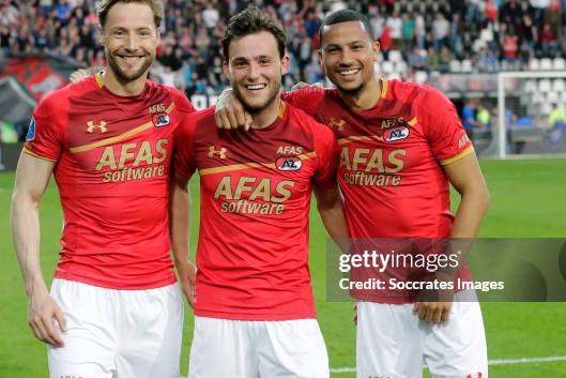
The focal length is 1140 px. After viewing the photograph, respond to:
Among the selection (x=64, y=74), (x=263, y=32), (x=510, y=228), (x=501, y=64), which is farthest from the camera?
(x=501, y=64)

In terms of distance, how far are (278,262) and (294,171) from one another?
0.38 m

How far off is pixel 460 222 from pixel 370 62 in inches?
31.5

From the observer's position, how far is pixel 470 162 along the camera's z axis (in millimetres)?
5005

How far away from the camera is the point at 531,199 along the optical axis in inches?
676

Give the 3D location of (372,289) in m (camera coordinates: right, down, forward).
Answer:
(0.40, 0.45, 5.09)

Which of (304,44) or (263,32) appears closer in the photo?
(263,32)

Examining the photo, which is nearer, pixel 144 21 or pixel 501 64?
pixel 144 21

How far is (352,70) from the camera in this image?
497cm

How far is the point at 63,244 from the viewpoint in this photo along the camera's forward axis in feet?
16.1

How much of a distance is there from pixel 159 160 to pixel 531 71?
24.4 m

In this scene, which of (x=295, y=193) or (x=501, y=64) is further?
(x=501, y=64)

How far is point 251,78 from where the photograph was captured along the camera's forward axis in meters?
4.47

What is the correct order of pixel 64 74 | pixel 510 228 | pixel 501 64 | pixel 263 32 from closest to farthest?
pixel 263 32 → pixel 510 228 → pixel 64 74 → pixel 501 64

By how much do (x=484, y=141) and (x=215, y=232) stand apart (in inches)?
837

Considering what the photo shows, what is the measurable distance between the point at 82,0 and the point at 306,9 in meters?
5.82

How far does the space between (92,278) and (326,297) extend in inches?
219

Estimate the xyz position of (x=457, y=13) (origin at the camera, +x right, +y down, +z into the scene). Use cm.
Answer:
(462, -465, 3038)

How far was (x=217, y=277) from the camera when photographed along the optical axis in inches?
179

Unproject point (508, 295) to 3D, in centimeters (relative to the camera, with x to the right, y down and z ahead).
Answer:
(204, 96, 1037)

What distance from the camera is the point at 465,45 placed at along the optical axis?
98.3 ft

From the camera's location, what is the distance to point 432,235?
5110mm

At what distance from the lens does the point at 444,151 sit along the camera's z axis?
16.4 ft
